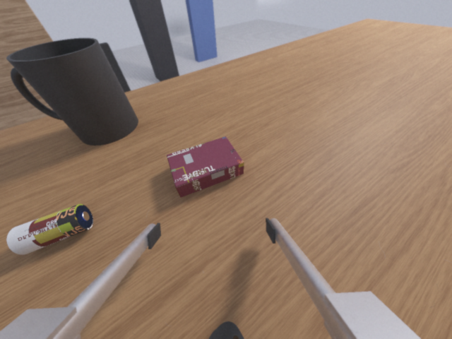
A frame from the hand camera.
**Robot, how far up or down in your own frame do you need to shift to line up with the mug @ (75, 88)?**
Roughly 0.135 m up.

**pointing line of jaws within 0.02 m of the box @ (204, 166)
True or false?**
False.

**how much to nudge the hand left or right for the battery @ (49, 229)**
Just about 0.140 m left.

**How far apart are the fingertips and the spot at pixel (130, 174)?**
It's 0.136 m.

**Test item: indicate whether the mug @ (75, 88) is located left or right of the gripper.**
For the mug @ (75, 88), it's left.

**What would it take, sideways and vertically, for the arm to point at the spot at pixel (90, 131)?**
That's 0.174 m left and 0.091 m up.

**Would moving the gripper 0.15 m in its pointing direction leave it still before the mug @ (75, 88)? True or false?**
False.

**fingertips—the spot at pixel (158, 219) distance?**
I'd put it at 0.063 m.

